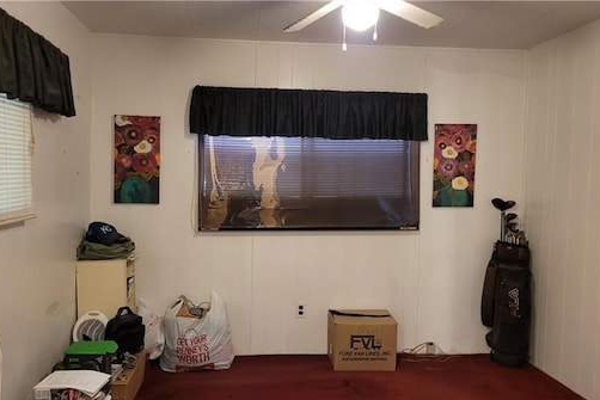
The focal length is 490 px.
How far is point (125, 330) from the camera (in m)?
3.287
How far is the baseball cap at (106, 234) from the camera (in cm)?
348.6
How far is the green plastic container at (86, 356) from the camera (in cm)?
288.3
